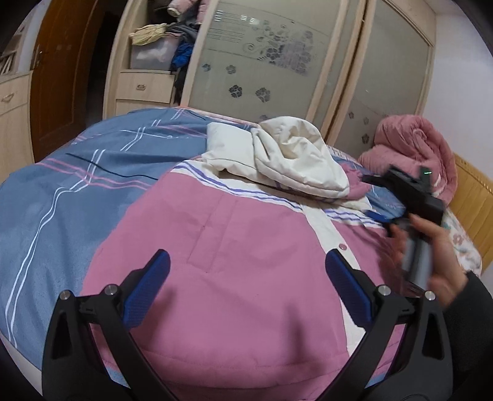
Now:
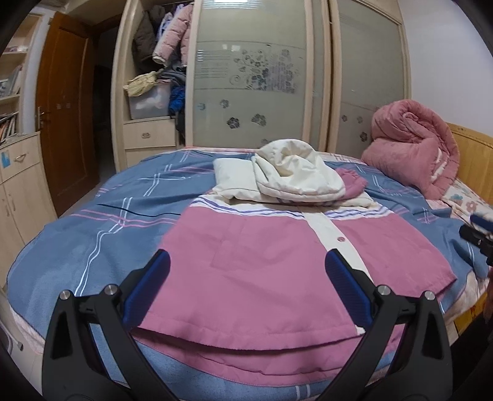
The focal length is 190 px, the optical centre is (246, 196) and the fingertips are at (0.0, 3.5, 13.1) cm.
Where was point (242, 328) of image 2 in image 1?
[221, 358]
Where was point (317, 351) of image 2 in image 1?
[307, 384]
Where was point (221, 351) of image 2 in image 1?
[195, 386]
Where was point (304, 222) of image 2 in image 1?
[303, 216]
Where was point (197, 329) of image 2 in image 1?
[164, 360]
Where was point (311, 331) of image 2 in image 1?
[305, 363]
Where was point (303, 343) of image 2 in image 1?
[295, 378]
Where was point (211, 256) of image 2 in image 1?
[189, 247]
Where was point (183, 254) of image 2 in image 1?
[150, 237]
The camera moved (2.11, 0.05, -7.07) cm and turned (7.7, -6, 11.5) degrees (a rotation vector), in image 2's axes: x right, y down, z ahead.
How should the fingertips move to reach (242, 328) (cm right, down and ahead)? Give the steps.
In image 1: (221, 358)
Lens distortion: too large to triangulate
Depth by eye ≈ 15.1 cm
Right of the camera ≈ -0.5 cm
Down from the camera ≈ 12.8 cm
From the fingertips = (right, down, depth) − fingertips = (-0.5, 12.8, 15.1) − (0.0, 3.5, 13.1) = (-0.5, 9.3, 2.0) cm
Between the fingers? no
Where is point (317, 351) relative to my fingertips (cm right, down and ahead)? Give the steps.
In image 1: (307, 384)
Lens distortion: too large to triangulate
Depth by eye ≈ 13.6 cm
Right of the camera ≈ 7.4 cm
Down from the camera ≈ 16.2 cm
From the fingertips = (right, down, depth) − fingertips = (7.4, 16.2, 13.6) − (0.0, 3.5, 13.1) = (7.4, 12.7, 0.5) cm
Between the fingers? no
